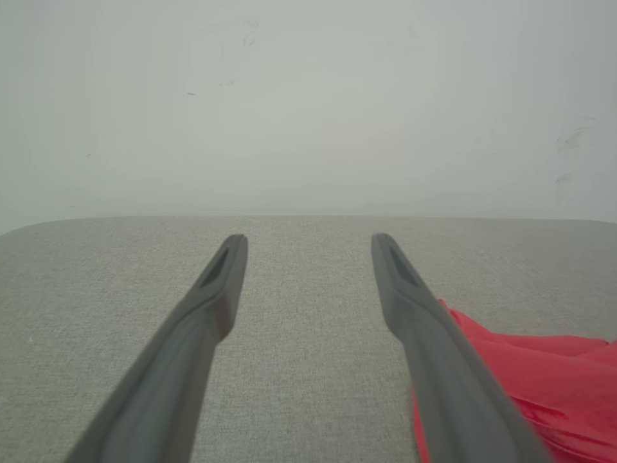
1. Find the depth of point (87, 344). Report lengths in inches.
10.3 inches.
2. Find the depth of point (164, 178). Report lengths in inches.
25.9 inches.
3. Find the depth of point (370, 19). Report lengths in inches.
21.4 inches.
